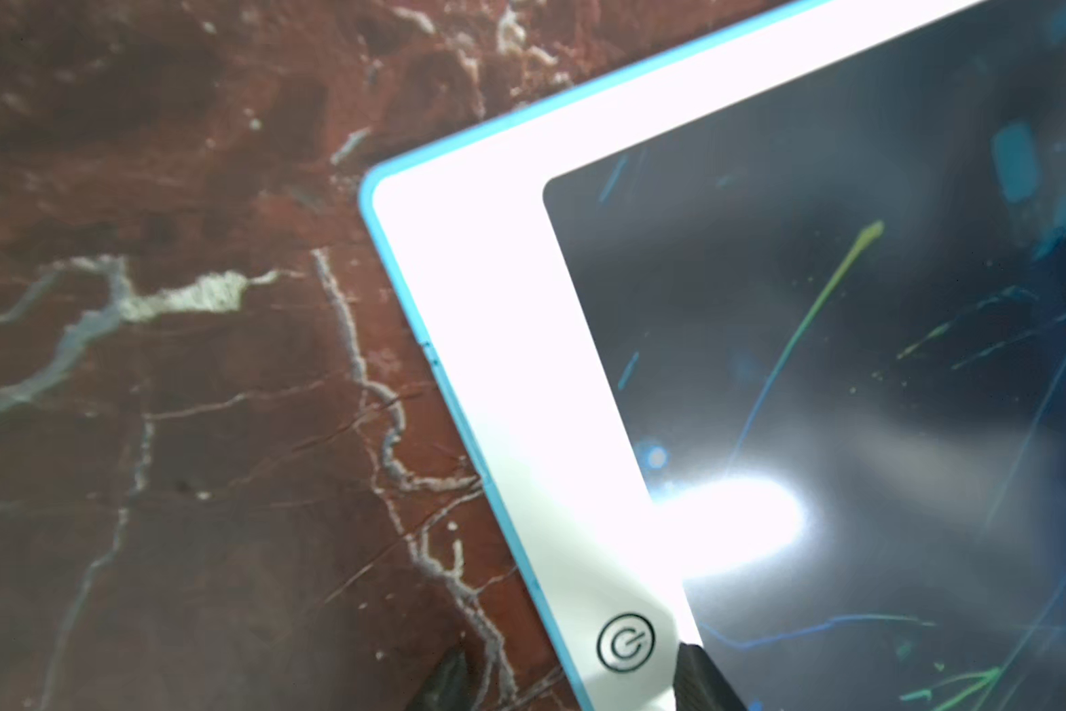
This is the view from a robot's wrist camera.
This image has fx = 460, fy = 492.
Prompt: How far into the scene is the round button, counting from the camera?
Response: 10.0 cm

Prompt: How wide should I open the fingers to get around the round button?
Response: 1.3 cm

